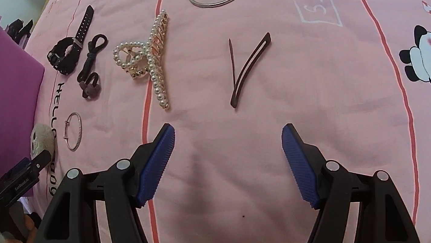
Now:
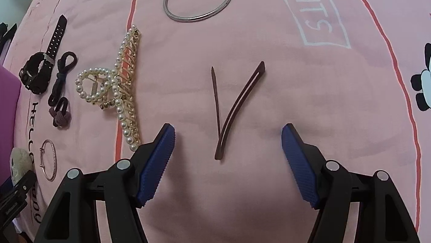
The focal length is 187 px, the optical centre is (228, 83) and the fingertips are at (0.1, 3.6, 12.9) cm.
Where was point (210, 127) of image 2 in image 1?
[227, 84]
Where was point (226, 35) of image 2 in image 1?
[240, 16]
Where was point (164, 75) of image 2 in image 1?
[189, 47]
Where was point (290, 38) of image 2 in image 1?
[290, 18]
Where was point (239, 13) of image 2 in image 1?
[250, 0]
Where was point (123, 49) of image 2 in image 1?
[156, 27]
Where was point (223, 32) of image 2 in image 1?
[238, 14]
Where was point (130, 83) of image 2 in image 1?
[159, 55]
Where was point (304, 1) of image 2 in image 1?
out of view
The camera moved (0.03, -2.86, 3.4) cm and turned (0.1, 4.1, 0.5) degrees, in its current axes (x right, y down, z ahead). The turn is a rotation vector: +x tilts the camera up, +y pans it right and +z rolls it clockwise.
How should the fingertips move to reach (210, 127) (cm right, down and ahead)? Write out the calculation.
In image 1: (227, 84)
Lens distortion: small
Without the rotation = (227, 84) rotated by (-0.1, -4.1, -0.5) degrees = (214, 84)
Disparity in y = 84 − 127 = -43 px
Pixels from centre = 84 − 83 = 1 px
Depth = (focal length × move down − pixels from centre × move ahead) ÷ disparity = (187 × (-2.86) − 1 × 3.4) ÷ (-43) = (-534.82 − 3.4) ÷ (-43) = -538.22 ÷ (-43) = 12.5 cm
Right of the camera = (x − centre x) × depth ÷ focal length = (210 − 228) × 12.5 ÷ 187 = -1.2 cm
Down from the camera = (y − centre y) × depth ÷ focal length = (127 − 83) × 12.5 ÷ 187 = 2.9 cm
Offset = (right, down, depth) − fingertips = (-1.2, 2.9, 12.5) − (0.1, 3.6, 12.9) = (-1.3, -0.7, -0.4) cm
Between the fingers? yes
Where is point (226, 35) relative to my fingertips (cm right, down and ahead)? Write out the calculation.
In image 1: (240, 16)
Lens distortion: too large to triangulate
Estimated depth ≈ 14.8 cm
Right of the camera = (x − centre x) × depth ÷ focal length = (226 − 228) × 14.8 ÷ 187 = -0.2 cm
Down from the camera = (y − centre y) × depth ÷ focal length = (35 − 83) × 14.8 ÷ 187 = -3.8 cm
Offset = (right, down, depth) − fingertips = (-0.2, -3.8, 14.8) − (0.1, 3.6, 12.9) = (-0.3, -7.4, 1.9) cm
Between the fingers? no
